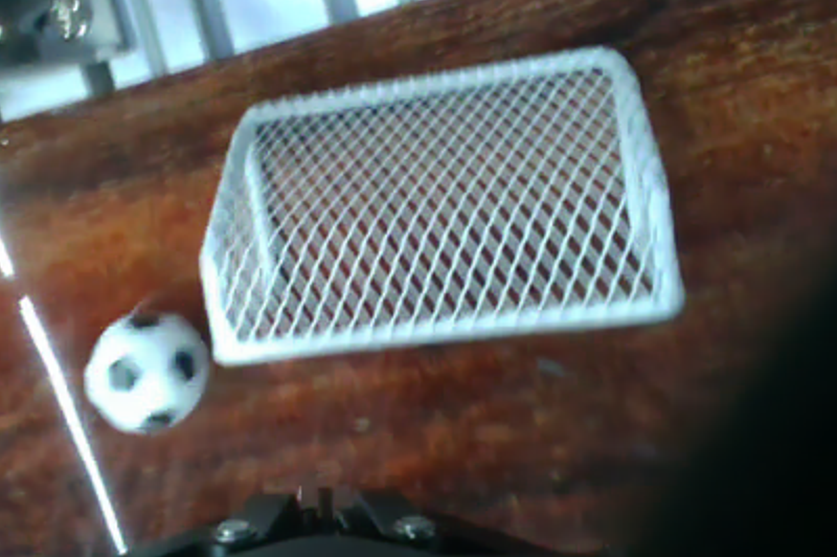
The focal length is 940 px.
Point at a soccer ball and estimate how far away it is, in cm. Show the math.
Pixel: (147, 375)
Edge pixels: (103, 415), (192, 326)
Size in pixels = √((192 − 103)² + (415 − 326)²) = 126 px
Real size ≈ 3.8 cm
Depth = focal length × real size ÷ size in pixels = 940 × 3.8 ÷ 126 = 28.3 cm
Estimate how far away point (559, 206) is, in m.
0.273
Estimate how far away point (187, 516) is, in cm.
31.8
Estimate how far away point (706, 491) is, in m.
0.289
